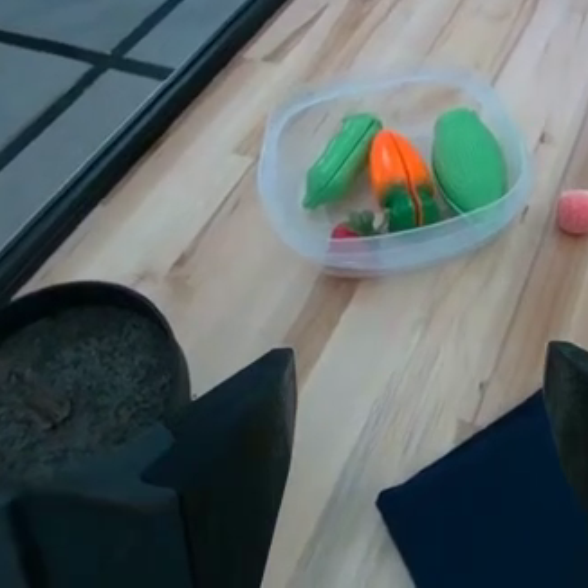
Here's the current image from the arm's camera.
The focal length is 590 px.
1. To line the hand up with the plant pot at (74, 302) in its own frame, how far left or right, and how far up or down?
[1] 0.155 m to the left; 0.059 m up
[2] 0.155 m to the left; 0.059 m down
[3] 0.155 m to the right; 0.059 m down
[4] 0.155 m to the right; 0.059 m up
2
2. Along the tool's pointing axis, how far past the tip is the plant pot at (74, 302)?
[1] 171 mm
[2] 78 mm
1
